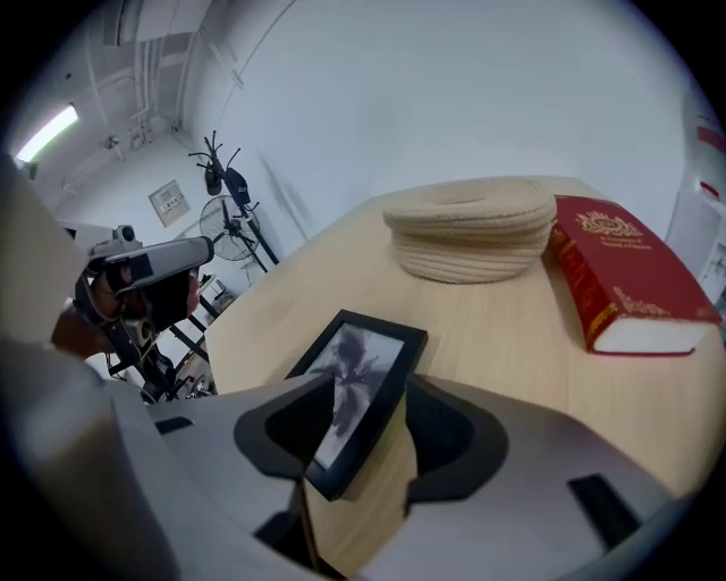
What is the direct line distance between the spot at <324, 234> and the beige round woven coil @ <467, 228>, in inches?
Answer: About 22 in.
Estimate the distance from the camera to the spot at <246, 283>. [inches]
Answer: About 96 in.
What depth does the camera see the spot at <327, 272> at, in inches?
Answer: About 14 in.
